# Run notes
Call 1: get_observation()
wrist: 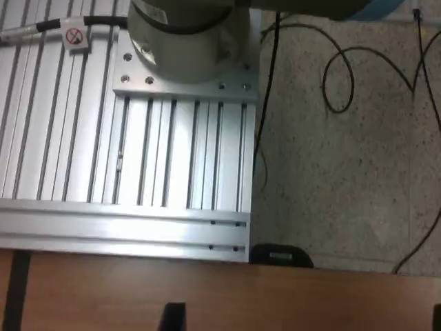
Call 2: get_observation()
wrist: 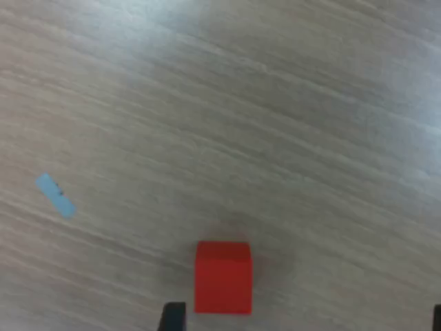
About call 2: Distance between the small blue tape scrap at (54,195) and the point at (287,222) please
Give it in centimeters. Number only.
11.4
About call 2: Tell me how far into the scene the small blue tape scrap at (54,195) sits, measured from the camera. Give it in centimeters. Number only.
20.5
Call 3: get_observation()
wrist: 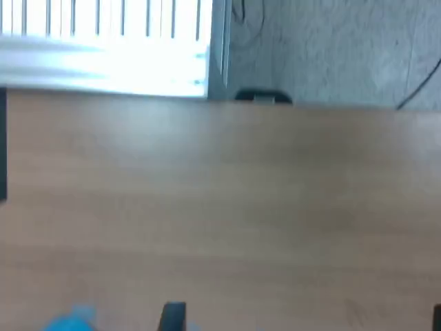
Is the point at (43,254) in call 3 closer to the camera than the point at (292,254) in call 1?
Yep.
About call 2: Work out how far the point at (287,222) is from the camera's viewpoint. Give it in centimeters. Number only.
20.7
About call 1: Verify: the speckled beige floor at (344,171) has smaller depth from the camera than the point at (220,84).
Nope.
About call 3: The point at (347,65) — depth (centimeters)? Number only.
126.7
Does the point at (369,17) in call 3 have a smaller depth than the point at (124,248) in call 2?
Nope.
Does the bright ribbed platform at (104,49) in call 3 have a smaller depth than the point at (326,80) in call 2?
Nope.
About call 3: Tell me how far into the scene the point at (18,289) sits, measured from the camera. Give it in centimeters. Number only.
60.4
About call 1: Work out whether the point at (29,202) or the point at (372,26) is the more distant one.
point at (372,26)
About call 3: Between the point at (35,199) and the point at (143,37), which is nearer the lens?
point at (143,37)
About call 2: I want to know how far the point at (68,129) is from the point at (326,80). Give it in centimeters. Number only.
12.3
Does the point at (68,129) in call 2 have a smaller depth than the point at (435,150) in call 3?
Yep.
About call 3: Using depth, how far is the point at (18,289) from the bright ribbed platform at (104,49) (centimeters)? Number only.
36.0
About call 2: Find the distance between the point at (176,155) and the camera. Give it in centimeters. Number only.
20.2
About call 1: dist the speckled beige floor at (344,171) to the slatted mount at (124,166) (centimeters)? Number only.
96.0
